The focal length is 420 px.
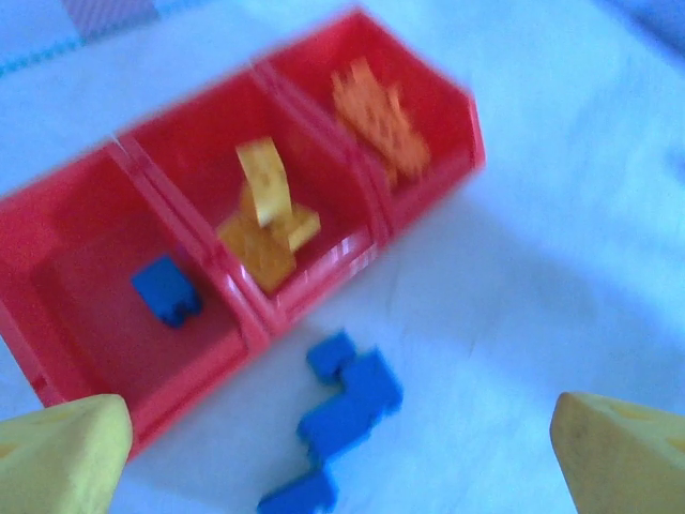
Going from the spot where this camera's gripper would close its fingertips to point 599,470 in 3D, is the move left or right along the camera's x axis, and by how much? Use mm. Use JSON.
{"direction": "right", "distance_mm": 49}

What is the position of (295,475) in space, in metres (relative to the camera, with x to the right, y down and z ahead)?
(-0.028, 0.152, 0.292)

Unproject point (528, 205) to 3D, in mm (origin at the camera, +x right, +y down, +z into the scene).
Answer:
(184, -51, 402)

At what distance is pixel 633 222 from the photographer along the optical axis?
1.327 ft

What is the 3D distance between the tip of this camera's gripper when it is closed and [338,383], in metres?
0.233

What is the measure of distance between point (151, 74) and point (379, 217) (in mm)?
292

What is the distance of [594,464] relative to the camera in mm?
79

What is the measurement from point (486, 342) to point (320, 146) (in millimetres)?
206

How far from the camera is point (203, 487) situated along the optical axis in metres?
0.285

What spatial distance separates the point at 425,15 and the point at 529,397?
1.441 feet

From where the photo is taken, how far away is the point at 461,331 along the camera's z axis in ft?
1.131

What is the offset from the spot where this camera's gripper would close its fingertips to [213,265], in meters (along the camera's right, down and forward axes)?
(-0.079, -0.031, 0.174)

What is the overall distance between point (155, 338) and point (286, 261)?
0.377 ft

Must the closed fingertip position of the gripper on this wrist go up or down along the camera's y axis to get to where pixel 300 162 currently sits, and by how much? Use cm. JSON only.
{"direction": "up", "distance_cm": 11.6}

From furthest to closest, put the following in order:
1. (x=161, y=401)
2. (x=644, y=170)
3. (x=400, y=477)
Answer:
(x=644, y=170)
(x=400, y=477)
(x=161, y=401)

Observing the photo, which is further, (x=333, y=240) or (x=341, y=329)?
(x=333, y=240)

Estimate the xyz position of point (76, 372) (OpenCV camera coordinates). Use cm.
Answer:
(-17.5, 7.7, 28.1)

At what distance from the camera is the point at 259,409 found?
308 millimetres

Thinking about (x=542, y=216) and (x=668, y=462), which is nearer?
(x=668, y=462)

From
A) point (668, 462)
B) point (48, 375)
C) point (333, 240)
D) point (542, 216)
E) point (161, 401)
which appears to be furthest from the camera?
point (542, 216)

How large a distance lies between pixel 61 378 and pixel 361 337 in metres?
0.204

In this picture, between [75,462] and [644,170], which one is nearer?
[75,462]

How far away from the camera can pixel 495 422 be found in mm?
318

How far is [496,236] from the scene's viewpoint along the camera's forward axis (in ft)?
1.261

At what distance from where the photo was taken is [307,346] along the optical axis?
12.97 inches

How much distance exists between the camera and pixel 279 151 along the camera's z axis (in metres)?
0.371

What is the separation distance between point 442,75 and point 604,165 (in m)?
0.213
